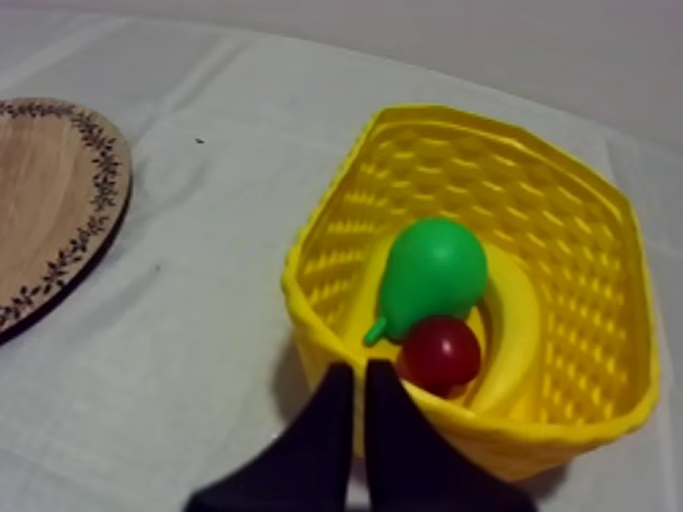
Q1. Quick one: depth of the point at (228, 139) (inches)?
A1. I'd estimate 17.7 in.

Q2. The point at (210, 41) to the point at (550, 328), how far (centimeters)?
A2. Somewhere around 49.6 cm.

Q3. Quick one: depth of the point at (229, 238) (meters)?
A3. 0.366 m.

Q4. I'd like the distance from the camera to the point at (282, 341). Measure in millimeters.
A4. Approximately 314 mm.

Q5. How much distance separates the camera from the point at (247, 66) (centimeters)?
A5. I'd say 54.9 cm.

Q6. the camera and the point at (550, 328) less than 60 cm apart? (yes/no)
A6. yes

